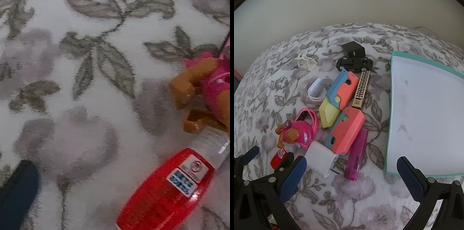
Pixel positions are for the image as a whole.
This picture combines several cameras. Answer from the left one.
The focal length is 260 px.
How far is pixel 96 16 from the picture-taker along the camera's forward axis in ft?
0.583

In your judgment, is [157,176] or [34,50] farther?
[34,50]

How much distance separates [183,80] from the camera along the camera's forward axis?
0.113 meters

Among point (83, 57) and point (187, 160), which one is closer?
point (187, 160)

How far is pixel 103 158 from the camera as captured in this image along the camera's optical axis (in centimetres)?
14.5

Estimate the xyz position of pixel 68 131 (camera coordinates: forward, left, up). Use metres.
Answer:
(0.154, 0.029, -0.010)

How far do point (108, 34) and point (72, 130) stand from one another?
7.0 centimetres

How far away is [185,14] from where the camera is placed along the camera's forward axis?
0.536 feet

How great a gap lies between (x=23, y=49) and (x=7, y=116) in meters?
0.054

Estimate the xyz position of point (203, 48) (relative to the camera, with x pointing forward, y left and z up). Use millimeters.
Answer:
(153, -57, 43)

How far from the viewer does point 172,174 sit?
0.383 feet

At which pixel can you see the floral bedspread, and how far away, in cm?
[2,39], 19.1 cm

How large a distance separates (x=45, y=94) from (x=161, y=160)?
0.086 metres

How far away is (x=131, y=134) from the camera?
146mm

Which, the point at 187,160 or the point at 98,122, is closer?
the point at 187,160

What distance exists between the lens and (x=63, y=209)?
0.140m

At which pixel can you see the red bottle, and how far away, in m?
(166, 202), 0.113 m

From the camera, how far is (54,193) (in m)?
0.144

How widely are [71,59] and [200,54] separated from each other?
3.39 inches
